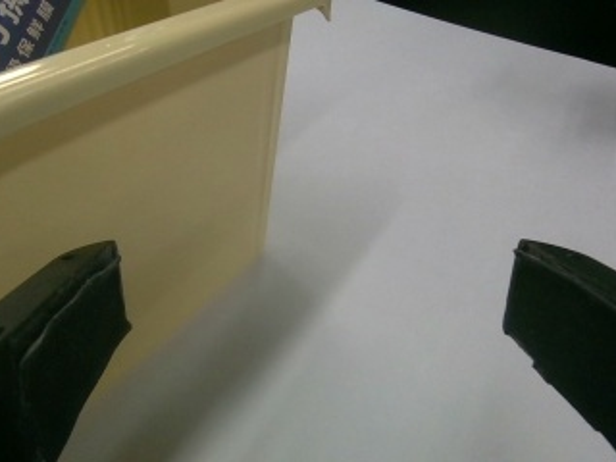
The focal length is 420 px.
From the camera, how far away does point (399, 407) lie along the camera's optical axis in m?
0.20

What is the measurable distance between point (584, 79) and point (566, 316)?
20.39 inches

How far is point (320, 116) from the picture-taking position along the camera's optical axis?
37.6cm

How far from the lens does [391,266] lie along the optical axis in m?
0.26

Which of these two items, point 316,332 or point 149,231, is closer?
point 149,231

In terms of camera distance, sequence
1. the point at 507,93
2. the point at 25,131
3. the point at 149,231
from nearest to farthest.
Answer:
1. the point at 25,131
2. the point at 149,231
3. the point at 507,93

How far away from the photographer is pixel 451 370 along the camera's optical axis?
22.1 centimetres

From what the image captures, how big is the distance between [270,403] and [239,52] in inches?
6.01

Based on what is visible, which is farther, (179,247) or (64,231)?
(179,247)

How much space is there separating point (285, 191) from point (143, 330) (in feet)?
0.48

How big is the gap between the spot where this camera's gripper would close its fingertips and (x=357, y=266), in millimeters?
151

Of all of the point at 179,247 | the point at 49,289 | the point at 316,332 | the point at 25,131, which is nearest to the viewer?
the point at 49,289

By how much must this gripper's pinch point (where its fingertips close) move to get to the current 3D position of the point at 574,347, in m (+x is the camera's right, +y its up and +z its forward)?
(0.047, -0.013, -0.036)

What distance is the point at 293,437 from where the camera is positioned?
0.19m

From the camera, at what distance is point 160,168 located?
0.14 metres

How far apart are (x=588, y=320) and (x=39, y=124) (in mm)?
121

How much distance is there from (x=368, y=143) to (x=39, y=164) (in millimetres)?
287

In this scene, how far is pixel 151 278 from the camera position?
17.1cm

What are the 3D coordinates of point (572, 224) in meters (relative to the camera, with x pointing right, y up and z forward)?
(0.188, 0.005, 0.314)

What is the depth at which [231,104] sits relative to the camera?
6.02 inches

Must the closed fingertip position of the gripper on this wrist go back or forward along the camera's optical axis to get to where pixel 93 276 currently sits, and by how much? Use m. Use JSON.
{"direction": "back", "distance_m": 0.039}

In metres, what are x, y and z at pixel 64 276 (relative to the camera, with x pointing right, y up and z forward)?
(-0.044, -0.008, 0.071)

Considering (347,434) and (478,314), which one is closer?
(347,434)

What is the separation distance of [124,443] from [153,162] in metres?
0.12

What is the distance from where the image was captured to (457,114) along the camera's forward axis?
0.41 m

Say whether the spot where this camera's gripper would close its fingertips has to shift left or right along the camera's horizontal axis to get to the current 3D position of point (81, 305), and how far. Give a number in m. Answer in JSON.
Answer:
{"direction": "left", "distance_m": 0.039}

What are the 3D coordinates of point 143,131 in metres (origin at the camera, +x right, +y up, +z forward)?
(-0.051, 0.030, 0.124)
